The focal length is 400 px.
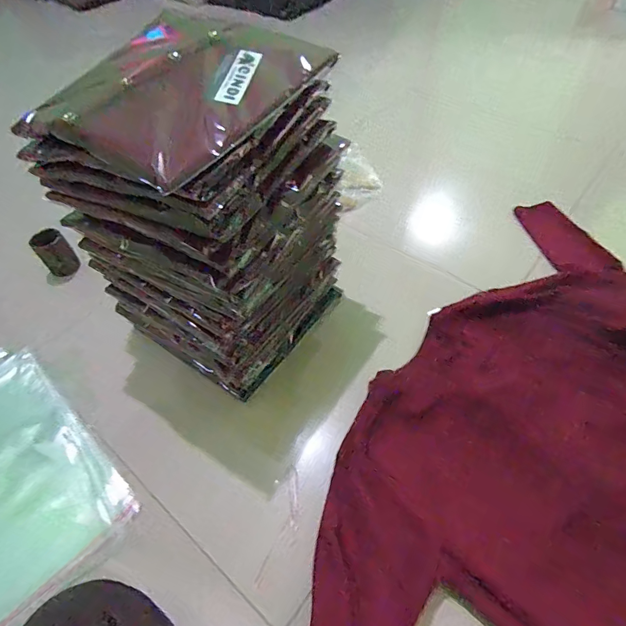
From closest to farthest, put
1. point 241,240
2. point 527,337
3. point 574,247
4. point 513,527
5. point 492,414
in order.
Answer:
point 241,240 < point 513,527 < point 492,414 < point 527,337 < point 574,247

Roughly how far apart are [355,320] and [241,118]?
0.390 meters

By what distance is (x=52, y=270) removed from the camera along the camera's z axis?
82.6 centimetres

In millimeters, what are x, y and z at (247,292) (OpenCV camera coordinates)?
(-77, -25, 482)

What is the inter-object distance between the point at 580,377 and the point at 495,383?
0.393ft

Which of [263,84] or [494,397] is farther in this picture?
[494,397]

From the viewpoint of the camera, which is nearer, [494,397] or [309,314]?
[494,397]

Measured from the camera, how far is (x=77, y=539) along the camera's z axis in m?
0.570

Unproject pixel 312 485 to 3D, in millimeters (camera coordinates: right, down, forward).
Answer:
(0, 230, 539)

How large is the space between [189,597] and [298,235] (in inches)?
18.26

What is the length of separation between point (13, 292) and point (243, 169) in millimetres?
671

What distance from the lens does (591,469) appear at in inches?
20.66

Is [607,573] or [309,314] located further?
[309,314]

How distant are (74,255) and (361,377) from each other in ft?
2.117

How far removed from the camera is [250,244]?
17.78 inches

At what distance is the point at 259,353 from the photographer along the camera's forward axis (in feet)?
1.980

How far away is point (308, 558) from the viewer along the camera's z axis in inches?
19.40

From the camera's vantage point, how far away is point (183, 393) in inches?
27.31

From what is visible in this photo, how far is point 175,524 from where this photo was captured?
537mm

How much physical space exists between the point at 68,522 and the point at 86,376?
0.228m

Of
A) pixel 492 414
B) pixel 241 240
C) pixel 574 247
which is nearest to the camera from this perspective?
pixel 241 240

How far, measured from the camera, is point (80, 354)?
0.729 meters

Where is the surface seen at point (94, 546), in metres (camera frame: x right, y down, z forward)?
(-0.275, 0.295, 0.517)
